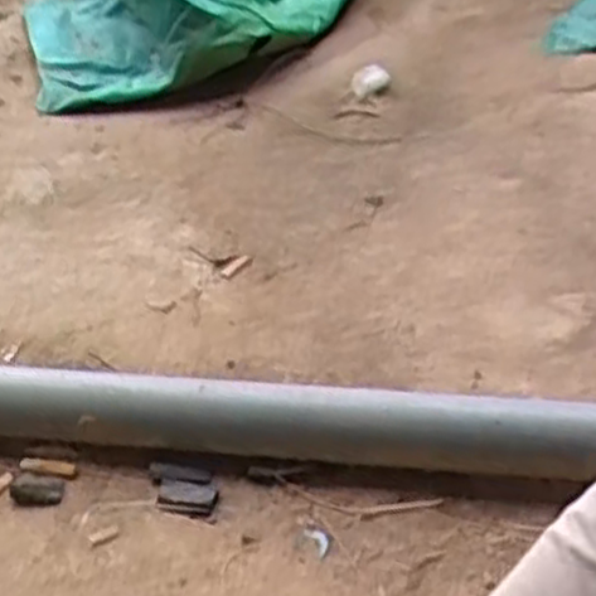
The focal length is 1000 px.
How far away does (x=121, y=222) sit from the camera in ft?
3.78

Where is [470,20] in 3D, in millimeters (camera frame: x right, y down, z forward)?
(249, -403, 1497)

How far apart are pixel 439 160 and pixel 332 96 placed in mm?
211

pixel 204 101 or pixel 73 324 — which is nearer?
pixel 73 324

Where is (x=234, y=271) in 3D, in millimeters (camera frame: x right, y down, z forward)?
(-68, -28, 1068)

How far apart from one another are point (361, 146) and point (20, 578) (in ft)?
2.28

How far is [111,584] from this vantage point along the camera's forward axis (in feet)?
2.50

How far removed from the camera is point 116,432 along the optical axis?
33.02 inches

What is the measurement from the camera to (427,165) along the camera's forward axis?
3.943 ft

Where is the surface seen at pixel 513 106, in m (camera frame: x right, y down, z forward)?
(0.272, -0.242, 1.303)

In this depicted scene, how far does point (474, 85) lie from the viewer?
1340mm

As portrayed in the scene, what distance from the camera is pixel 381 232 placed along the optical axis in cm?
111.5

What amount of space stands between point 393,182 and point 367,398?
0.43 m

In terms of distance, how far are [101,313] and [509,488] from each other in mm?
447

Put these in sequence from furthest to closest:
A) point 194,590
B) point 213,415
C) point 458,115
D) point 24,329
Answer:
point 458,115 > point 24,329 > point 213,415 > point 194,590

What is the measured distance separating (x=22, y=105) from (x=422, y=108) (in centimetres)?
54.9

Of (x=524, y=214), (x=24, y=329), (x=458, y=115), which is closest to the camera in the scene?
(x=24, y=329)

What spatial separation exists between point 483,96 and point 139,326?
0.59 metres

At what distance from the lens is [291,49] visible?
141.5 cm

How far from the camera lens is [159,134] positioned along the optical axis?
1.28 metres

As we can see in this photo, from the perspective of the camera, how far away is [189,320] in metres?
1.00

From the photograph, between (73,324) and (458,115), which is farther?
(458,115)

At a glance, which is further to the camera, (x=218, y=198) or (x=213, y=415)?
(x=218, y=198)
